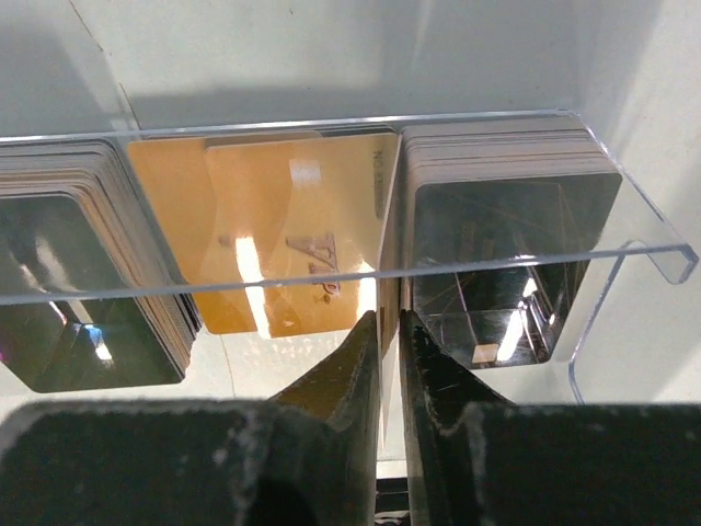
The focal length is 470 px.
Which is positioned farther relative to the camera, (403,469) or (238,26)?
(403,469)

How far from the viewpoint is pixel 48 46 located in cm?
12.2

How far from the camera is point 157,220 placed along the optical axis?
0.487ft

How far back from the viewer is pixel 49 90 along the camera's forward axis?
0.13 metres

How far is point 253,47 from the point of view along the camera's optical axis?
4.85 inches

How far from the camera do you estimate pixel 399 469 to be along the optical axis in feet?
1.05

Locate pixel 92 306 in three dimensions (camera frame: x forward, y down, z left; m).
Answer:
(0.149, 0.013, 0.077)

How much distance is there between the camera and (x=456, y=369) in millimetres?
94

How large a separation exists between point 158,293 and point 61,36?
0.07 m

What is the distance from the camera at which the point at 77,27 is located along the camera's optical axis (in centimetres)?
11.9

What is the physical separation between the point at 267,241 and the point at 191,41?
0.06 m

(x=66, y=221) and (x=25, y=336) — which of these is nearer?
(x=66, y=221)

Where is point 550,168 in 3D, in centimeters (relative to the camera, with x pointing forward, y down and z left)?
(11.6, -2.4, -5.1)

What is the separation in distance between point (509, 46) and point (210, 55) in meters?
0.08

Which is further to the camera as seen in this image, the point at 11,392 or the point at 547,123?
the point at 11,392

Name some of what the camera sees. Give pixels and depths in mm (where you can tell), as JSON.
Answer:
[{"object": "credit cards", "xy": [274, 241], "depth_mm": 152}, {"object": "divider", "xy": [394, 219]}]

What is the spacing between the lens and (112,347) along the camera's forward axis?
0.16 m

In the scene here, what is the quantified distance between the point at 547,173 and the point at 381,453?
240mm
